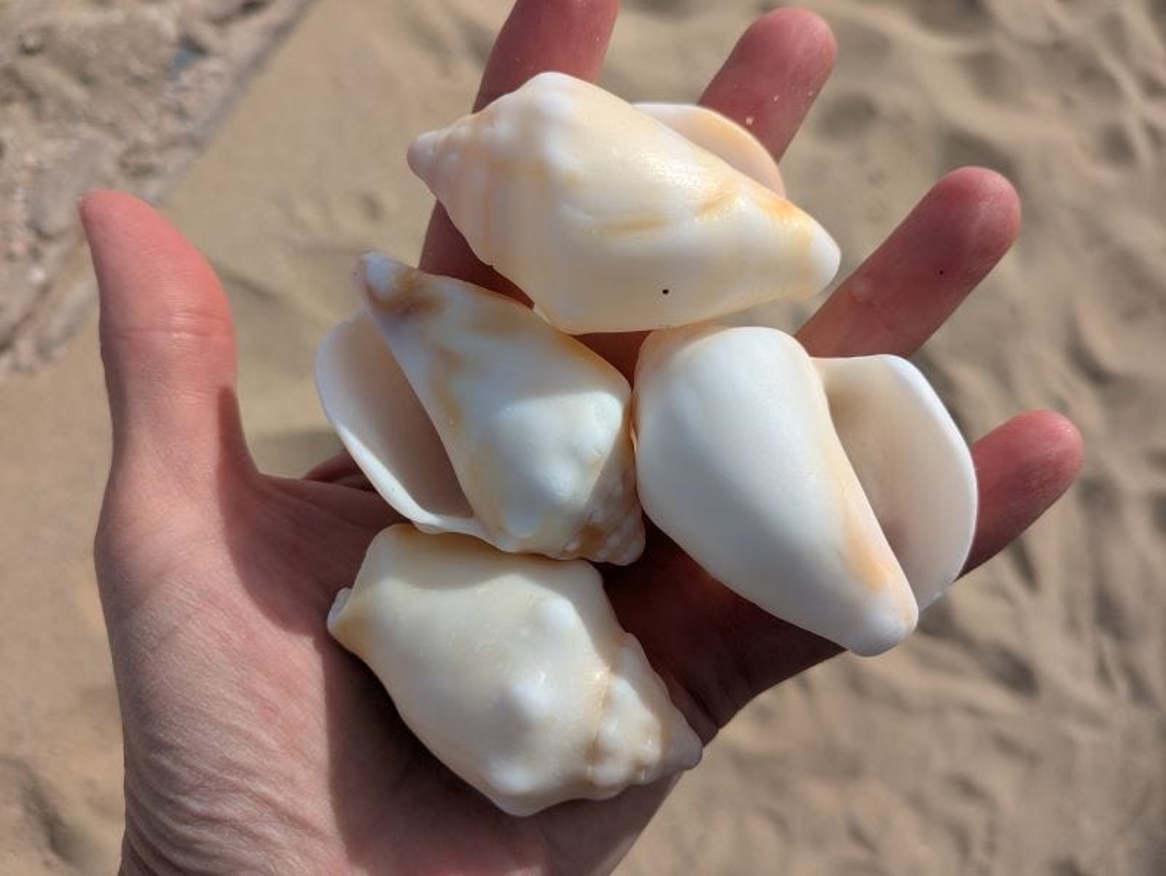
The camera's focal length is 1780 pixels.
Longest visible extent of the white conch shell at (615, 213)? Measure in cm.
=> 6.5 cm
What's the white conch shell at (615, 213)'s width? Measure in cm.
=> 3.4 cm
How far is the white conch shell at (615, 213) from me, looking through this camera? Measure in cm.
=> 26.1 cm
